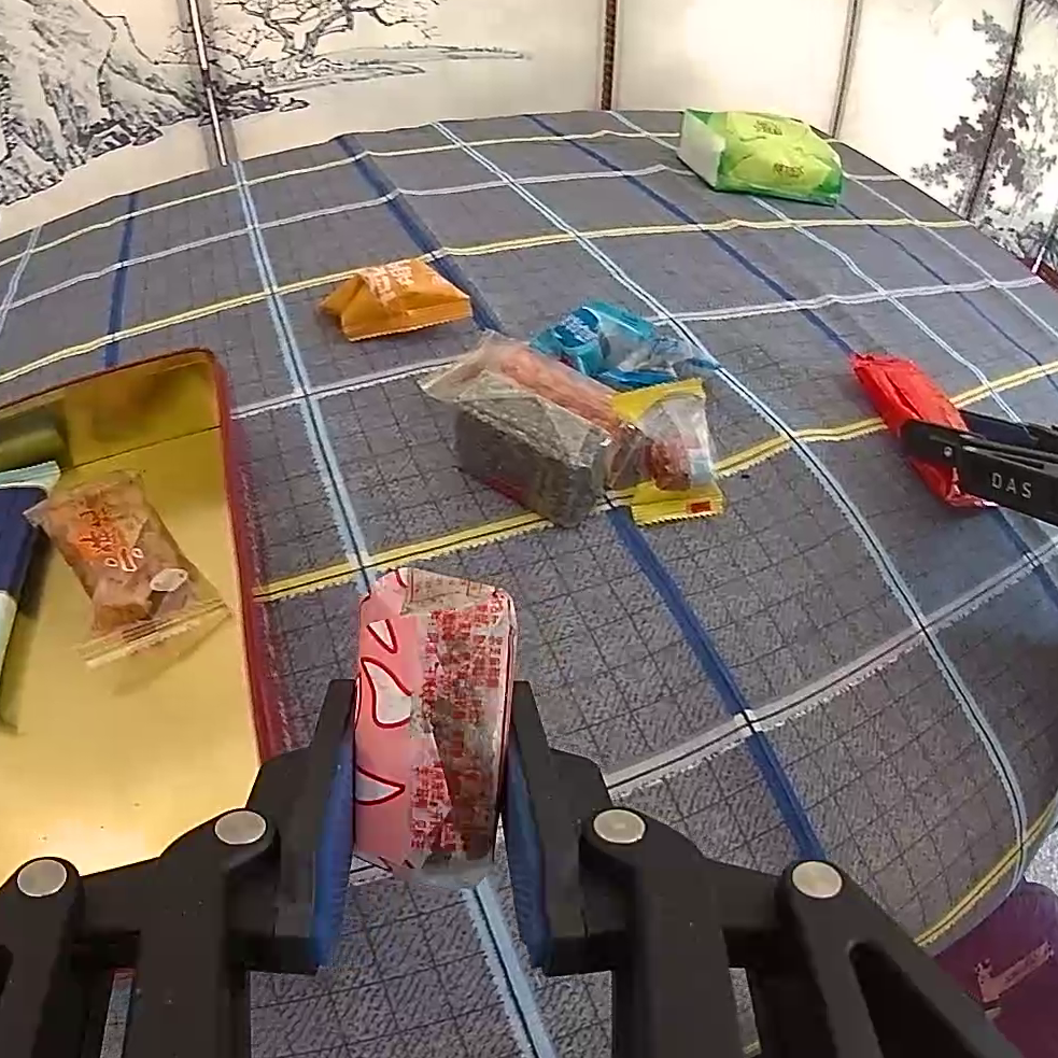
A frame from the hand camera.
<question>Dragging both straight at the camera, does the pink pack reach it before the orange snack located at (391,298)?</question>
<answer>Yes</answer>
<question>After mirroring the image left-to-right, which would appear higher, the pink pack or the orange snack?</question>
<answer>The orange snack</answer>
